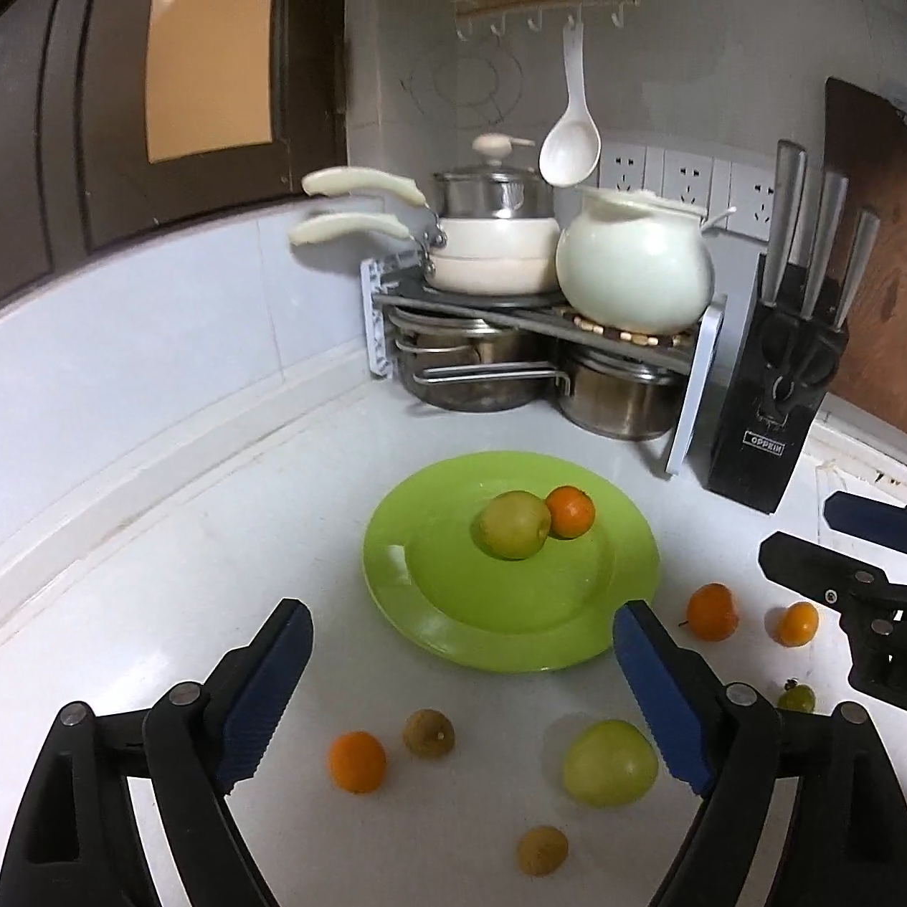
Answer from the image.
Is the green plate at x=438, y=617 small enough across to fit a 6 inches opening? no
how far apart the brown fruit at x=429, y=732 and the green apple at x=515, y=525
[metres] 0.151 metres
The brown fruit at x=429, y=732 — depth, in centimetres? 20.5 centimetres
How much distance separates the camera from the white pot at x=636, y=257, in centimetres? 30.6 centimetres
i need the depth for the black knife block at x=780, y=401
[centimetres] 31.1 centimetres
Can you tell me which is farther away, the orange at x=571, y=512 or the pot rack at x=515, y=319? the pot rack
